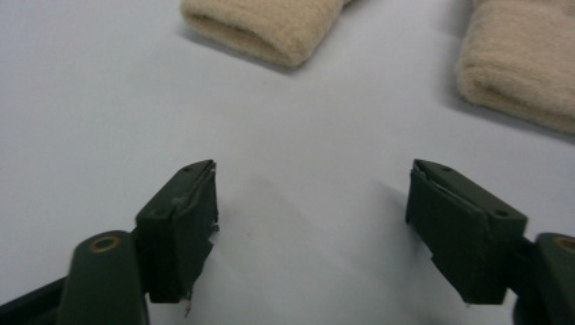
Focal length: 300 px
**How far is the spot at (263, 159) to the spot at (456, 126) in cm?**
8.4 cm.

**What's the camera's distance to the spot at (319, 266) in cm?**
9.9 cm.

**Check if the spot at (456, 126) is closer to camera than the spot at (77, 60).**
Yes.

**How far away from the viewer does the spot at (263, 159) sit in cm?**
12.0 cm.

